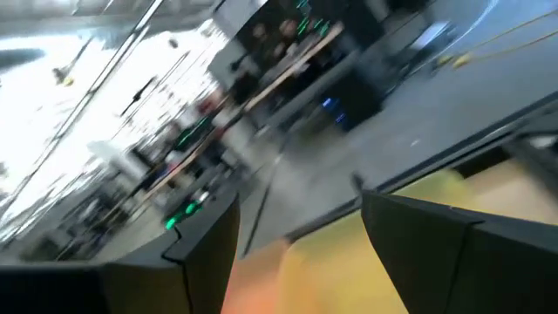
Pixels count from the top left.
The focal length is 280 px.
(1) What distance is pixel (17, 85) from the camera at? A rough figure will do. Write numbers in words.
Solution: three hundred forty-one centimetres
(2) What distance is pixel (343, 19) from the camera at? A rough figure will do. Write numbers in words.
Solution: two hundred eighty-two centimetres
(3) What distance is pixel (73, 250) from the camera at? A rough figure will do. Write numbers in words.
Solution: four hundred sixteen centimetres
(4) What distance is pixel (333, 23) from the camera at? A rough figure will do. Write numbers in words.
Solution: two hundred eighty-two centimetres
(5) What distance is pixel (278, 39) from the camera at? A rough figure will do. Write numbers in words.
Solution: three hundred twenty-two centimetres
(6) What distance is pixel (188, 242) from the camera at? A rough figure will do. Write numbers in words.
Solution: seven centimetres
